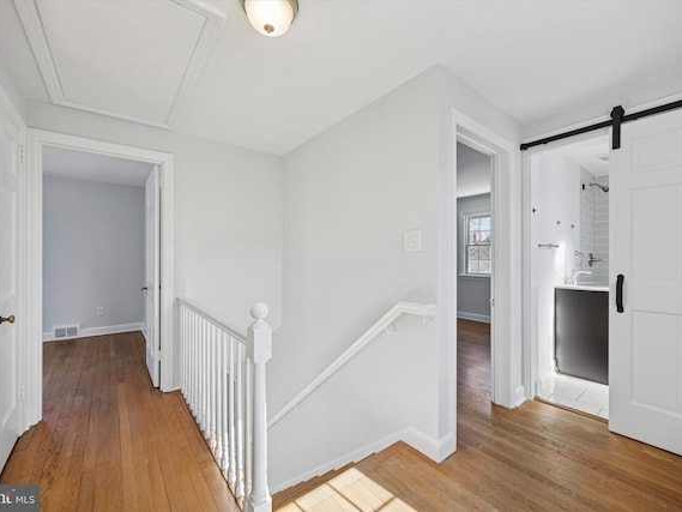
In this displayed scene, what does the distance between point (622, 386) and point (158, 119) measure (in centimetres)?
391

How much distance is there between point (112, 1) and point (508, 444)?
3.14 meters

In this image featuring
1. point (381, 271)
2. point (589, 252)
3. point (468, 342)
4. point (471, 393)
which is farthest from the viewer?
point (468, 342)

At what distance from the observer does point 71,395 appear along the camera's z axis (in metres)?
2.61

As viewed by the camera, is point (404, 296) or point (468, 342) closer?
point (404, 296)

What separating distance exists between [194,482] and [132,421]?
91 centimetres

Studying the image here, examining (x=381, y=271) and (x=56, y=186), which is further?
(x=56, y=186)

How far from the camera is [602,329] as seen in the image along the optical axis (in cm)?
277

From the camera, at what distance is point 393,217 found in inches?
82.0

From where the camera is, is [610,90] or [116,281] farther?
[116,281]

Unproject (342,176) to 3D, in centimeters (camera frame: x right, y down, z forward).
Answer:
(1, -66, 257)

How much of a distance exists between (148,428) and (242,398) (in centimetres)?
112

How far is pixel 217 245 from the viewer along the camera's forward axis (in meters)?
3.05

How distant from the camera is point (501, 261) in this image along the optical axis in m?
2.44

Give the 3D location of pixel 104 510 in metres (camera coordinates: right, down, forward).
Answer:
(-1.11, 1.19, 1.45)

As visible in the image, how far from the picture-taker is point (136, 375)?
9.95ft

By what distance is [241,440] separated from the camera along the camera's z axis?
4.90ft

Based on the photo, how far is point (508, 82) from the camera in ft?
6.50

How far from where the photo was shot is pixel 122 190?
487 centimetres

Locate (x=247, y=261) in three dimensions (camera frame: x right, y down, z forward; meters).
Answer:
(-0.98, 0.06, 3.24)

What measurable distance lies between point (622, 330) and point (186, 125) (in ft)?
11.9

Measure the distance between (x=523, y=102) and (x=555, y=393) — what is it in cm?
242

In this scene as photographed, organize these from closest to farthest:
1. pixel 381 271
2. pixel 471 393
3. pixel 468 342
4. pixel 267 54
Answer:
pixel 267 54, pixel 381 271, pixel 471 393, pixel 468 342
